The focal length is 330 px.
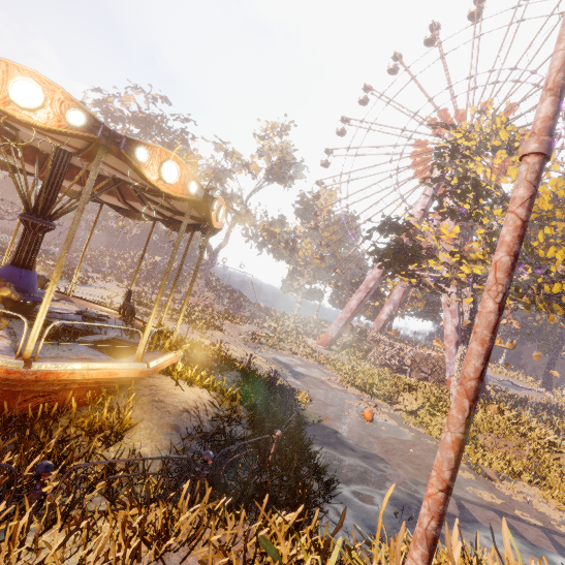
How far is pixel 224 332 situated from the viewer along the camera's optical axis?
80.7 feet

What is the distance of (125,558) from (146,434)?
2791mm

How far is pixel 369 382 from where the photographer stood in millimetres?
22222

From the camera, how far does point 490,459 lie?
1464 centimetres

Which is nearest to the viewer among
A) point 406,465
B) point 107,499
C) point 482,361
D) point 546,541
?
point 482,361

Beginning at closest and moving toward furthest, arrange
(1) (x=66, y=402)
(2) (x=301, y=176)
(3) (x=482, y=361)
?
(3) (x=482, y=361) → (1) (x=66, y=402) → (2) (x=301, y=176)

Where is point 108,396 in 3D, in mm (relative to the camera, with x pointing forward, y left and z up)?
(5909, 3133, -2054)

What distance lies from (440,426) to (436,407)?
1.82m

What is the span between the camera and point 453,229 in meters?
21.1

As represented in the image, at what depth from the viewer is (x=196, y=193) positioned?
6.24 metres

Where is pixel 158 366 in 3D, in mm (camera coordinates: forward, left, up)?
(6674, 2522, -1705)

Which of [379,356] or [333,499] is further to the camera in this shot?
[379,356]

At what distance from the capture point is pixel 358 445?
11.3 m

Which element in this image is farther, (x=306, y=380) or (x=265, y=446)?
(x=306, y=380)

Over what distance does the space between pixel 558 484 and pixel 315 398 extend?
9.86 metres

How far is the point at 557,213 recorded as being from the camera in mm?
16575

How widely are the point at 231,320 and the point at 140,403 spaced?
24.6m

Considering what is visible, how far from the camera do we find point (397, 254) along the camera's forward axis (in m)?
21.0

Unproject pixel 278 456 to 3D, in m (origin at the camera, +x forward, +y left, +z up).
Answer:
(7.11, 0.09, -3.75)

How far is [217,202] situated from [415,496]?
29.9 ft

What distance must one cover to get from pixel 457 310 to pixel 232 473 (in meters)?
30.6

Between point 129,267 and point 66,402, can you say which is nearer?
point 66,402

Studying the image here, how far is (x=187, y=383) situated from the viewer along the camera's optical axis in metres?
7.17
